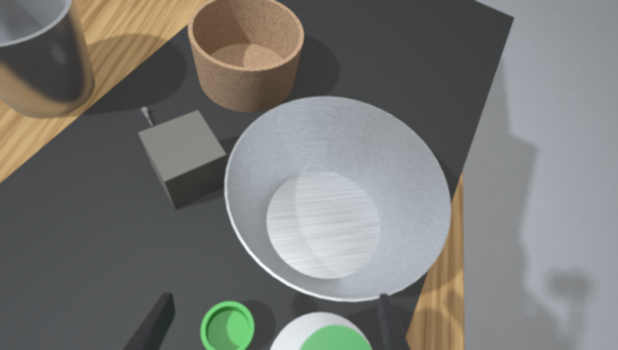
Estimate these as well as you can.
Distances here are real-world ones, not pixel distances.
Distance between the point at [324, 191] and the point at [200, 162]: 3.8 in
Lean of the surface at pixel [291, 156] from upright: 27°
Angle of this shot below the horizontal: 59°
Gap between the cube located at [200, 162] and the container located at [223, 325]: 3.1 in
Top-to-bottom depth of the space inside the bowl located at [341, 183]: 2.2 in
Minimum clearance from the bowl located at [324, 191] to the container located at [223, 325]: 1.2 in
